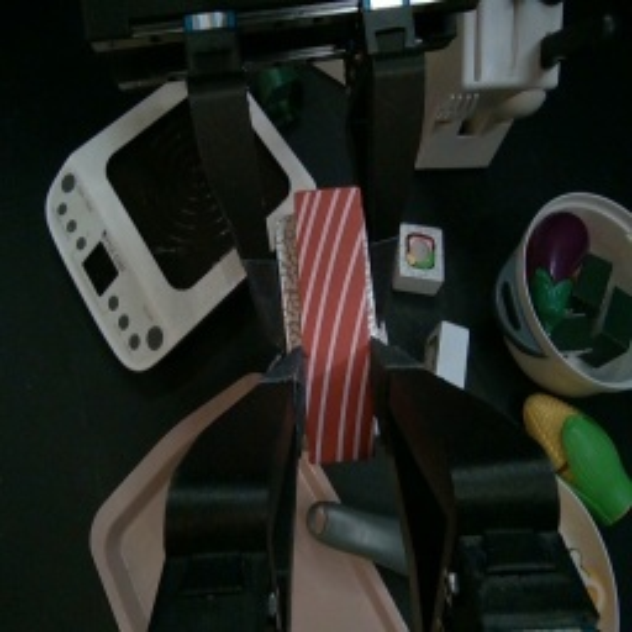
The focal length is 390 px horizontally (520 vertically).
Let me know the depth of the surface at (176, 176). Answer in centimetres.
32.1 cm
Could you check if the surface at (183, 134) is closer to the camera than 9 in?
No
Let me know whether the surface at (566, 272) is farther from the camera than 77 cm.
No
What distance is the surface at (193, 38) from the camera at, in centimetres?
11.9 cm
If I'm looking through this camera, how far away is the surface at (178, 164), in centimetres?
32.4 cm
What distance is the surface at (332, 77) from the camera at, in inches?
16.1 in
